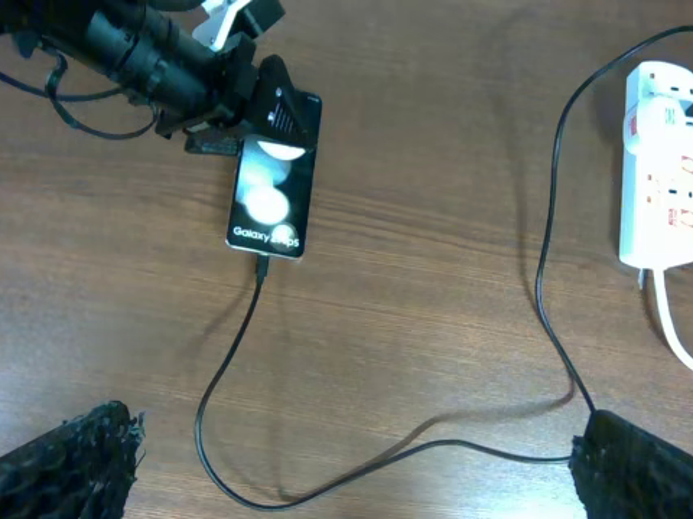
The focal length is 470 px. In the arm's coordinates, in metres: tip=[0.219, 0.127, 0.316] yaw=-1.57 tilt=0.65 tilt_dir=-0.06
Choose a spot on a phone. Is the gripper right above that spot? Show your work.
Phone: at (270, 202)
Going straight down, the gripper lands at: (347, 379)
Gap right in the picture: about -0.073 m
Gap up in the picture: about 0.161 m
Picture right, in the arm's axes = (cos(yaw), sin(yaw)) = (cos(-1.57), sin(-1.57)) = (0.001, -1.000)
Picture up, in the arm's axes = (-sin(yaw), cos(yaw)) = (1.000, 0.001)
Move = gap right * picture right + gap up * picture up = -0.073 * (0.001, -1.000) + 0.161 * (1.000, 0.001) = (0.161, 0.073) m
Target = tip + move = (0.219, 0.127) + (0.161, 0.073) = (0.380, 0.200) m
Length of the move = sqrt(0.161^2 + 0.073^2) = 0.177 m
Lined up (within 0.02 m)? 0.177 >= 0.02, so no
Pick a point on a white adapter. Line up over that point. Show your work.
White adapter: at (664, 136)
Going straight down, the gripper lands at: (347, 379)
Gap right in the picture: about 0.282 m
Gap up in the picture: about 0.214 m
Picture right, in the arm's axes = (cos(yaw), sin(yaw)) = (cos(-1.57), sin(-1.57)) = (0.001, -1.000)
Picture up, in the arm's axes = (-sin(yaw), cos(yaw)) = (1.000, 0.001)
Move = gap right * picture right + gap up * picture up = 0.282 * (0.001, -1.000) + 0.214 * (1.000, 0.001) = (0.214, -0.282) m
Target = tip + move = (0.219, 0.127) + (0.214, -0.282) = (0.433, -0.155) m
Length of the move = sqrt(0.214^2 + (-0.282)^2) = 0.354 m
Already lined up (within 0.02 m)? 0.354 >= 0.02, so no
